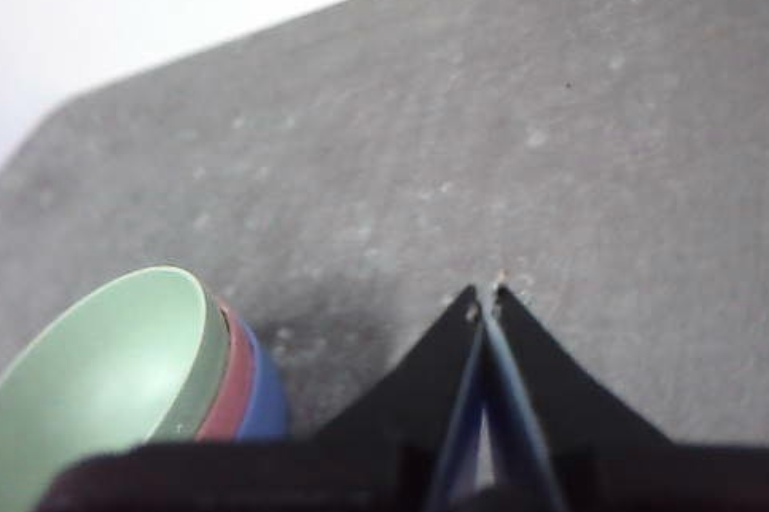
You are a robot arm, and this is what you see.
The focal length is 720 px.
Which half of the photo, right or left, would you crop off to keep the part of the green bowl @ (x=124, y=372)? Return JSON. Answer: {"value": "right"}
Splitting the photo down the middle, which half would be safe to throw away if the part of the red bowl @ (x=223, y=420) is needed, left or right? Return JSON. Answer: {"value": "right"}
